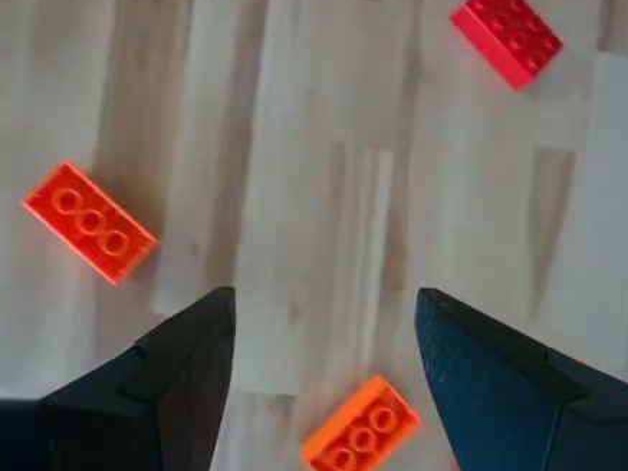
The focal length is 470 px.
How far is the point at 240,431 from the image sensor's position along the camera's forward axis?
0.881 ft

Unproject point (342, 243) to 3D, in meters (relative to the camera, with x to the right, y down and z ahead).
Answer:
(0.017, 0.005, 0.282)

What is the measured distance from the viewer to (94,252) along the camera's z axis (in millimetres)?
235

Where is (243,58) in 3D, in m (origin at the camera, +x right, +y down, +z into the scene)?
(-0.042, -0.105, 0.272)

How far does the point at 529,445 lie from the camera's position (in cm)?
6.9

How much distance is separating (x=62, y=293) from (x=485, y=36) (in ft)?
0.95

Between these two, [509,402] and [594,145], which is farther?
[594,145]

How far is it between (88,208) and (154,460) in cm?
20.8

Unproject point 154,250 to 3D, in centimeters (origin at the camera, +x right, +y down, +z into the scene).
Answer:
(-9.1, 0.9, 26.1)

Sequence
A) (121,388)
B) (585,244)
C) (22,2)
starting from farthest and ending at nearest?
(585,244)
(22,2)
(121,388)

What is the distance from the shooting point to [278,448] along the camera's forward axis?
0.894 ft

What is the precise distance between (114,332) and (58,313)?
0.03 m

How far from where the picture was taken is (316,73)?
0.28 metres

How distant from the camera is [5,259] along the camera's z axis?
24.5 cm

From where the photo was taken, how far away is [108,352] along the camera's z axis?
0.26 meters

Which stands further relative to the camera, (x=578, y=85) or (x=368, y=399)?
(x=578, y=85)

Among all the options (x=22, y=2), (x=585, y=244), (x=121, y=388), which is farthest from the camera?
(x=585, y=244)

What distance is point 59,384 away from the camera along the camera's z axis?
0.25 metres

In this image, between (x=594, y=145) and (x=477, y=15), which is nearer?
(x=477, y=15)

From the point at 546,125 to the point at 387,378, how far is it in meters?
0.19

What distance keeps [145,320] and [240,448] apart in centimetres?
9.2

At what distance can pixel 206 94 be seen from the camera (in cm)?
26.7

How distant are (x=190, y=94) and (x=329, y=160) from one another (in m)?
0.09
